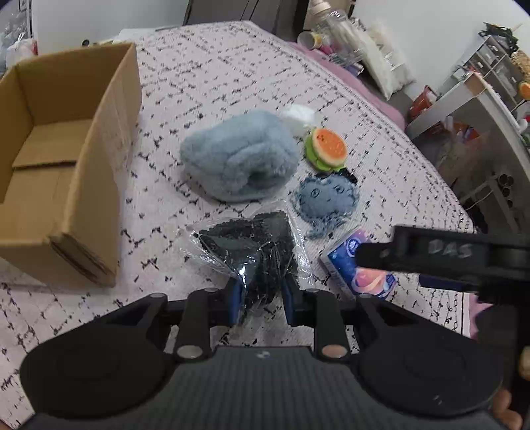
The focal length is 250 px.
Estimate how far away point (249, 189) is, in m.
0.209
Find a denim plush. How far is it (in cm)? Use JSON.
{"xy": [326, 198], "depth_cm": 22.4}
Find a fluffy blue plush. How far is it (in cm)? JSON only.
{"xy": [238, 155], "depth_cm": 17.1}
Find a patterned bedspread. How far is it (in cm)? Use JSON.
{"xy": [232, 66], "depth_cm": 32.9}
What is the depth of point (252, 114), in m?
0.193
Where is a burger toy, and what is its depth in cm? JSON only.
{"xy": [326, 149], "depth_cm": 26.7}
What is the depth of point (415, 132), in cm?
56.3
